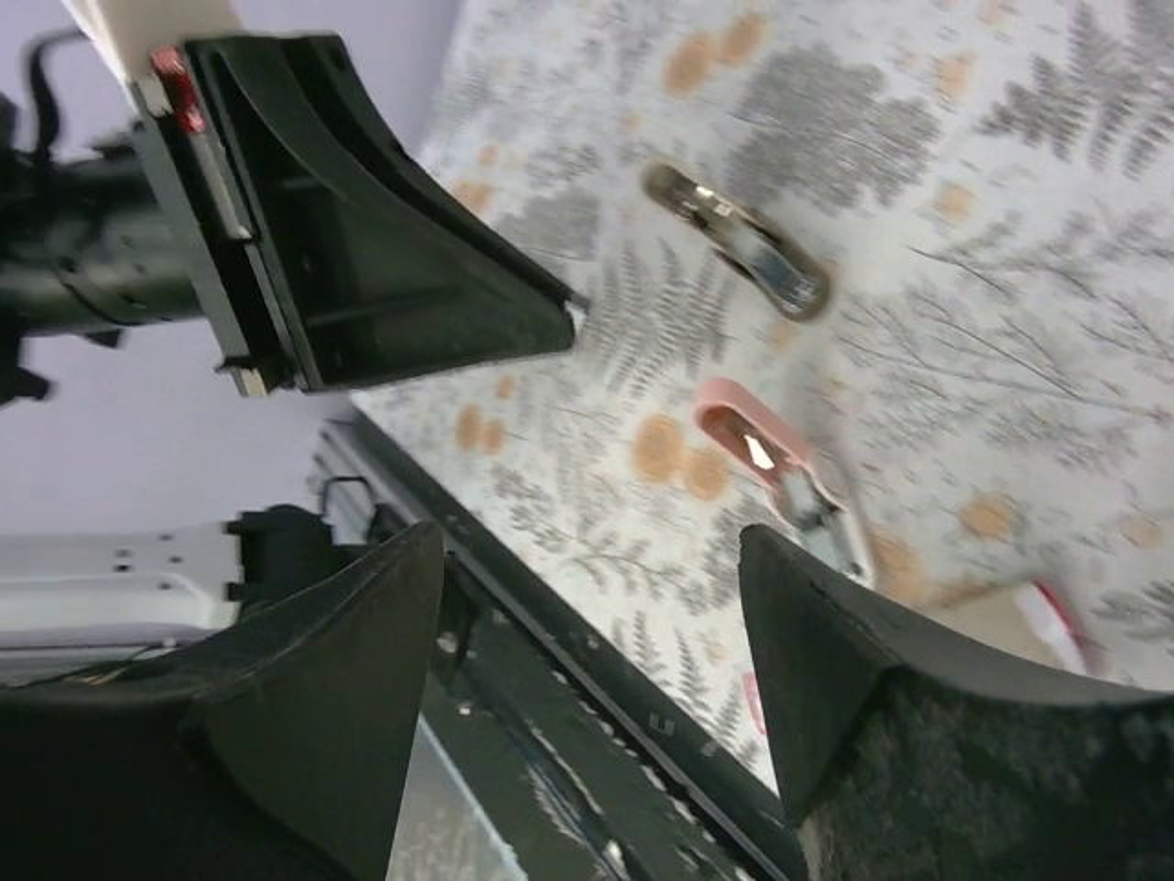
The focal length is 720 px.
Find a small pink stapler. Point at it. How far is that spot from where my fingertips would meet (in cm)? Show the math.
Where the fingertips would meet: pixel (590, 538), depth ≈ 14.9 cm
Small pink stapler: pixel (800, 476), depth ≈ 31.0 cm
Forward = object depth - fingertip depth = 31.0 - 14.9 = 16.1 cm
Right of the fingertips ≈ 9.0 cm
Down from the fingertips ≈ -0.7 cm
Distance = √(forward² + right² + down²) = √(16.1² + 9.0² + (-0.7)²) = 18.5 cm
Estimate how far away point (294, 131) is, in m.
0.190
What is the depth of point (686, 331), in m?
0.406
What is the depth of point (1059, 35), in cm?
27.6
